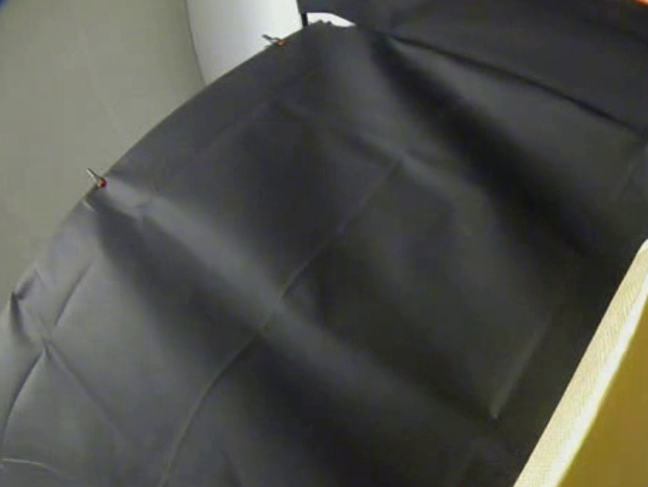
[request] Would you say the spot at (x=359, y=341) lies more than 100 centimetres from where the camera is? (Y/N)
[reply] N
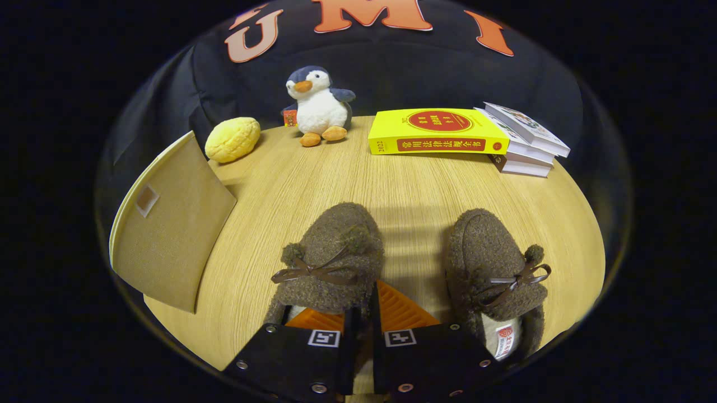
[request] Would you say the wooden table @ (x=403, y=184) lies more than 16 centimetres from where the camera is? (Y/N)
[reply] Y
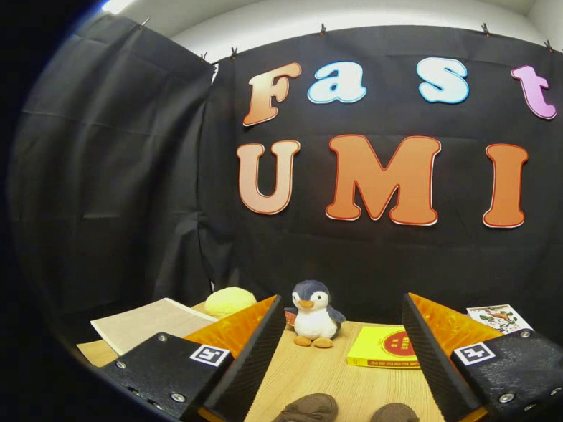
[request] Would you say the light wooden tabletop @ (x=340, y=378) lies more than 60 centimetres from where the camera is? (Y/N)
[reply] N
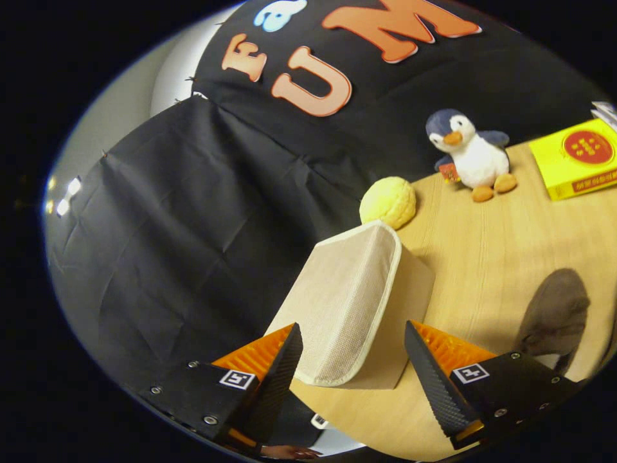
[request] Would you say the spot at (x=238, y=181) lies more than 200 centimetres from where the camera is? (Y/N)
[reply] N
